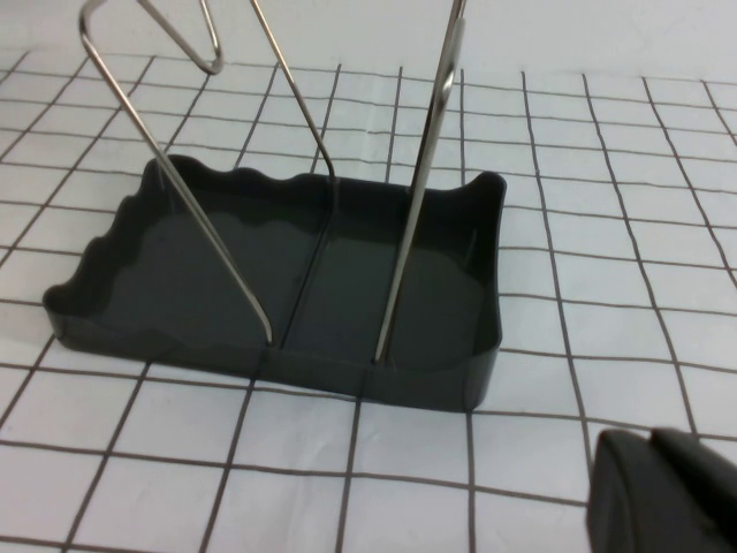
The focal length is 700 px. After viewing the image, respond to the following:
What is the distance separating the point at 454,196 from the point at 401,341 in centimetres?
10.6

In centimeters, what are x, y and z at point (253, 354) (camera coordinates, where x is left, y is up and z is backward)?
(5.1, -2.9, -31.9)

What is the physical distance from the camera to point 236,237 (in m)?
0.413

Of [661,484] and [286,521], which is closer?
[661,484]

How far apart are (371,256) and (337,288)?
34 millimetres

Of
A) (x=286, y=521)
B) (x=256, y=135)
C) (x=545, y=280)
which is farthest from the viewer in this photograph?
(x=256, y=135)

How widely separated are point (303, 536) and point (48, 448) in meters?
0.115

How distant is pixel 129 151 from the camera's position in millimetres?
478

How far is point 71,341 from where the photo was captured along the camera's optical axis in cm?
33.6

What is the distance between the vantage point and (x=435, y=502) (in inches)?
11.53

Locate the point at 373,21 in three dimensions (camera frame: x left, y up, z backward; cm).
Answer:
(-0.6, 21.0, -54.6)

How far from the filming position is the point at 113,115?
1.668 feet

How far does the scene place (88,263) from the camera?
37.3cm

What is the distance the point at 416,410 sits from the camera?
327mm

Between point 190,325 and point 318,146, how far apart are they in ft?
0.610

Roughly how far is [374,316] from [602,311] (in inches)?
4.95

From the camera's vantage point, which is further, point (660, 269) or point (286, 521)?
point (660, 269)

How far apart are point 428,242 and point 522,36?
234mm

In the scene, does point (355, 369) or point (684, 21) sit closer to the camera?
point (355, 369)

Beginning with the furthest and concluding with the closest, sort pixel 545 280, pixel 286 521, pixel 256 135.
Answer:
1. pixel 256 135
2. pixel 545 280
3. pixel 286 521

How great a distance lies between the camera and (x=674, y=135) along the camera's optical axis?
1.729ft

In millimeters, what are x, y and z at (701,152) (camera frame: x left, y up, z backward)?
(-244, 101, -513)

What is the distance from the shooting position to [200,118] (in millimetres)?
513
